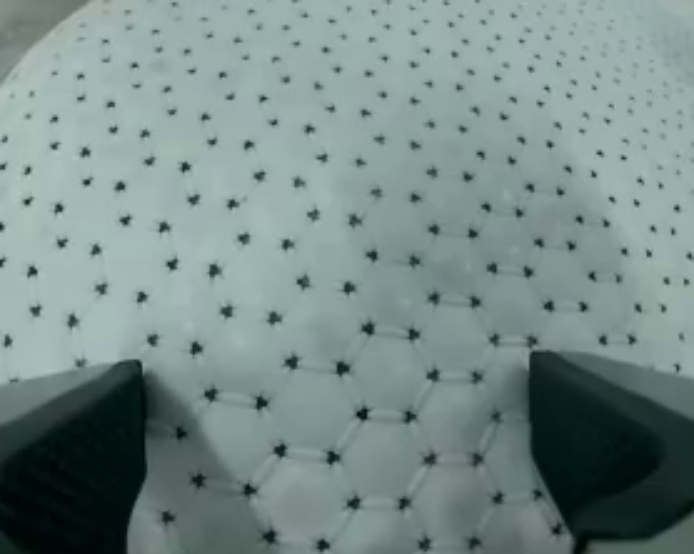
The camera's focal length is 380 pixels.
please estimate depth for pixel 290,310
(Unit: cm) 10.5 cm
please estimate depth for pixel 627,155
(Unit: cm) 14.1 cm
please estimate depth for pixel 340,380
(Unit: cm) 10.1 cm
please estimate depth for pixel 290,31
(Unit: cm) 14.1 cm
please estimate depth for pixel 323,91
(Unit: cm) 13.1 cm
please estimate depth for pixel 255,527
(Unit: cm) 8.6 cm
